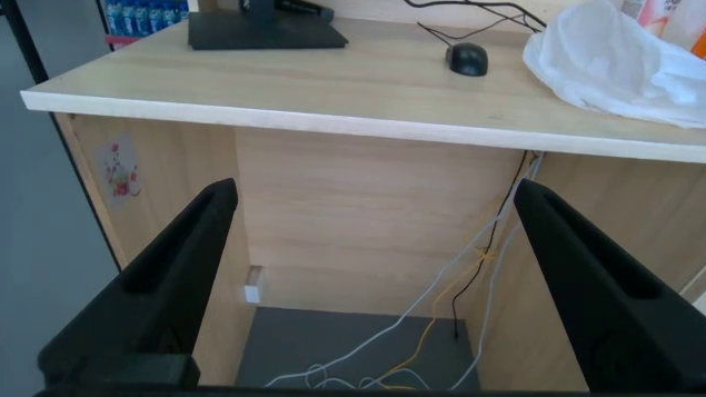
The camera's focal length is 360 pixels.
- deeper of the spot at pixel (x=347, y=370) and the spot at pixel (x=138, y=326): the spot at pixel (x=347, y=370)
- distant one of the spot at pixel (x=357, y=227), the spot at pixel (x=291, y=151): the spot at pixel (x=357, y=227)
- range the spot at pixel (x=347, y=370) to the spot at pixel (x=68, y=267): 41.1 in
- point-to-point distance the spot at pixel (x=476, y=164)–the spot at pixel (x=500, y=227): 8.5 in
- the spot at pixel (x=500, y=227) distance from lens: 40.3 in
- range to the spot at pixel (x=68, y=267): 50.7 in
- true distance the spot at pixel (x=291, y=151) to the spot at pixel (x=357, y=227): 11.9 in
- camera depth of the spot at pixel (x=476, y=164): 36.8 in
